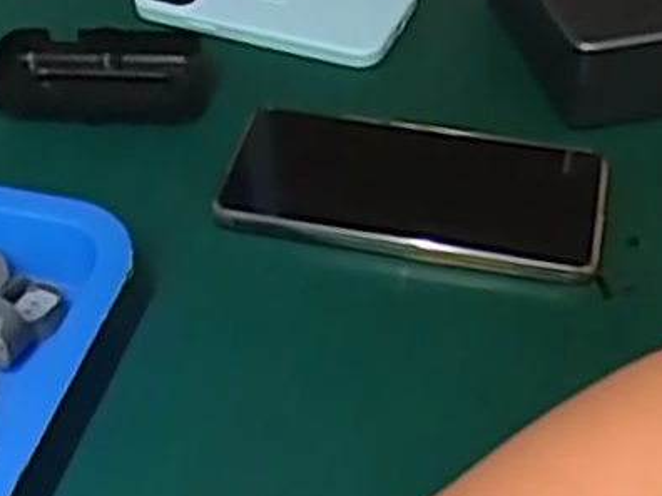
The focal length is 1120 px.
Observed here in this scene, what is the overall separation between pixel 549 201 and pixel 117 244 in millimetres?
212

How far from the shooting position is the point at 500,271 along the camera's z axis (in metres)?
0.475

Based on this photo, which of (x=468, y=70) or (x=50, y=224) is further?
(x=468, y=70)

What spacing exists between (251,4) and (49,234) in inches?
7.86

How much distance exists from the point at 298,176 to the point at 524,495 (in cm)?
24.9

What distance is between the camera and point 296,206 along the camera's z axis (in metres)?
0.547

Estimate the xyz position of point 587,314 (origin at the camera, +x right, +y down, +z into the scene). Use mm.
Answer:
(103, 26, 465)

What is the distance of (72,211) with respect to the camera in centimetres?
46.2

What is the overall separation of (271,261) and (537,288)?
113 millimetres

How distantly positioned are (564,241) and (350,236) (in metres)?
0.127

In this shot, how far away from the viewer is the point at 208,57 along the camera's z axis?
57.6 cm

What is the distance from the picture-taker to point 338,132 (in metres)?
0.535

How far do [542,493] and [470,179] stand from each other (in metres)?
0.236

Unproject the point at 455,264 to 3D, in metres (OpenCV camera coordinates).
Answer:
(0.052, 0.007, 0.479)

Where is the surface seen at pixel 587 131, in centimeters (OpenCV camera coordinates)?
(12.1, -5.6, 53.5)

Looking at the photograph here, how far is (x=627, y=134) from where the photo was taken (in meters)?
0.532

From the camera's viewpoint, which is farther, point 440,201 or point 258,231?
point 440,201

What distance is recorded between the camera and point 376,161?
1.776ft

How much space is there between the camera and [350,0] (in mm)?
609

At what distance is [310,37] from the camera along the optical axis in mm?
581
